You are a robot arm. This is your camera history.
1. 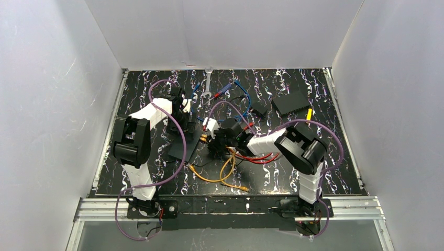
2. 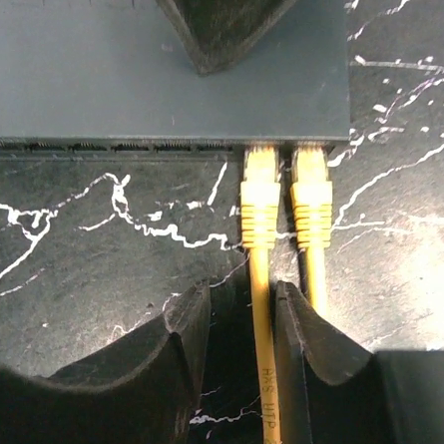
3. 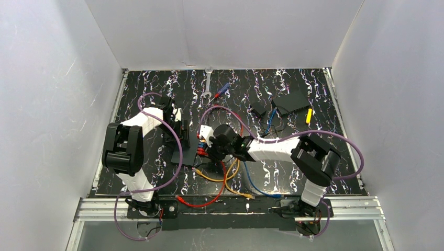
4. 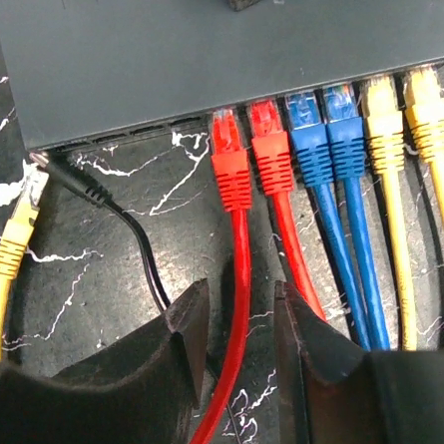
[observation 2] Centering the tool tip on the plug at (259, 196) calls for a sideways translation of 0.3 inches right.
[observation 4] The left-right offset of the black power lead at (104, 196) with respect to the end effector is 2.2 inches left.
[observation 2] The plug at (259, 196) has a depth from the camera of 5.9 inches.
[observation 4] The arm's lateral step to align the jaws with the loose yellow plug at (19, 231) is 3.3 inches left.
